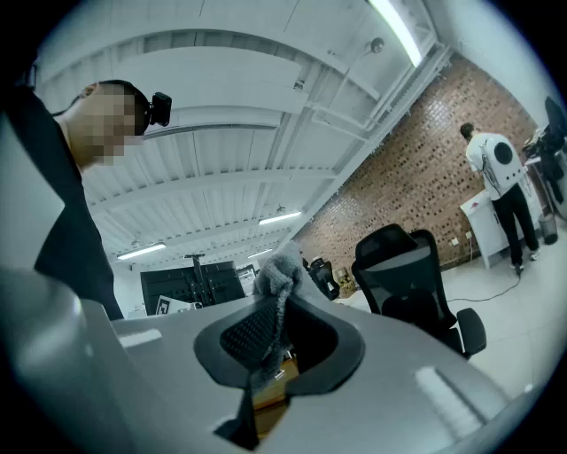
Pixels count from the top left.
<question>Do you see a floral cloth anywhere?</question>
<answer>No.</answer>
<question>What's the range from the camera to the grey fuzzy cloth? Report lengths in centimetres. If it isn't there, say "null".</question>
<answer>11 cm.</answer>
